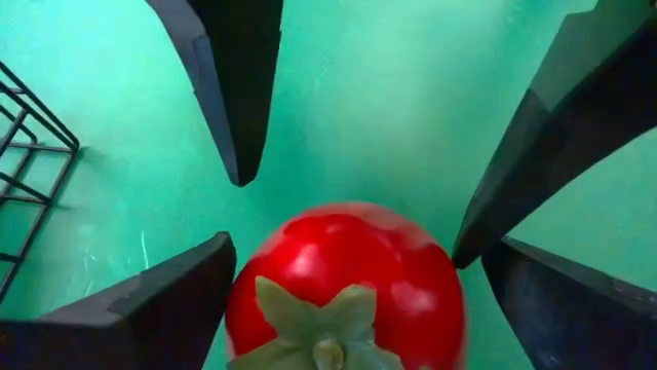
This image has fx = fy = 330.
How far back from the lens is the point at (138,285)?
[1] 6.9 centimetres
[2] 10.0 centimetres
1
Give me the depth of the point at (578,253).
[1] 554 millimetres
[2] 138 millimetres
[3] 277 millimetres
2
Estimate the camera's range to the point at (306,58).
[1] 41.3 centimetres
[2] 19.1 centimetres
2
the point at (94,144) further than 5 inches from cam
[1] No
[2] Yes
2
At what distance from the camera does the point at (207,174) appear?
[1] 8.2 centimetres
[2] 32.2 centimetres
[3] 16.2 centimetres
3
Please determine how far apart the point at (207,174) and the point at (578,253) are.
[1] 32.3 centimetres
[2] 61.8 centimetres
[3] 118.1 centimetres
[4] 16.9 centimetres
4
